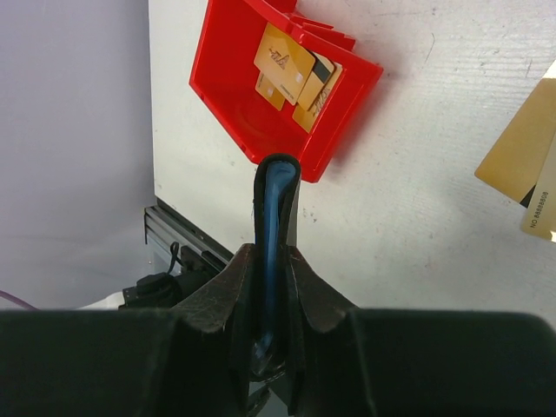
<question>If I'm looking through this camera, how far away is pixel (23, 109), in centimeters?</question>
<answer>57.8 centimeters</answer>
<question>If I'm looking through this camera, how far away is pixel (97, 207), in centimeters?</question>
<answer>71.0 centimeters</answer>
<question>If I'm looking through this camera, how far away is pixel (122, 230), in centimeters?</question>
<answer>76.0 centimeters</answer>
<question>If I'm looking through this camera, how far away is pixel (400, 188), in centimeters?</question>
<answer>29.2 centimeters</answer>
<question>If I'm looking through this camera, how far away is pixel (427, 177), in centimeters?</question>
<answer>27.2 centimeters</answer>
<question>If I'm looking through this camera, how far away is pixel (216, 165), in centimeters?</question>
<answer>51.4 centimeters</answer>
